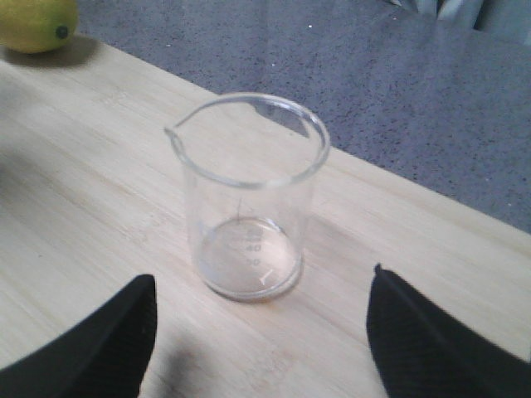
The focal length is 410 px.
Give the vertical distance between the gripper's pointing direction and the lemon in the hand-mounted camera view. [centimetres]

7.7 up

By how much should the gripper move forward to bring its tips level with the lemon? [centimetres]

17.3

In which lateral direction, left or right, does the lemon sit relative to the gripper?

left

